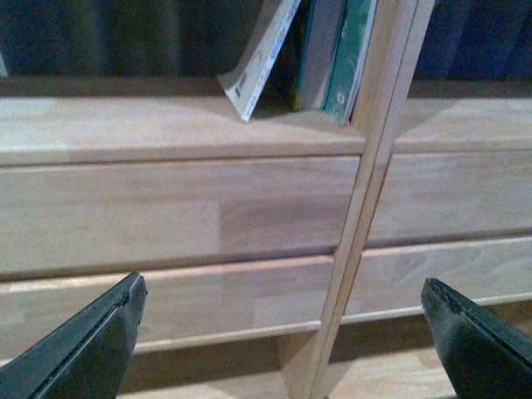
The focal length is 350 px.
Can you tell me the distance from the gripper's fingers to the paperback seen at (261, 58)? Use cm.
35.3 cm

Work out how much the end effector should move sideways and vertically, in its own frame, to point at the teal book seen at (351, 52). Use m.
Right: 0.099 m and up: 0.034 m

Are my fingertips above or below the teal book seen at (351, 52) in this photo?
Below

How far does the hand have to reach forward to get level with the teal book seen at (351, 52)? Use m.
0.335 m

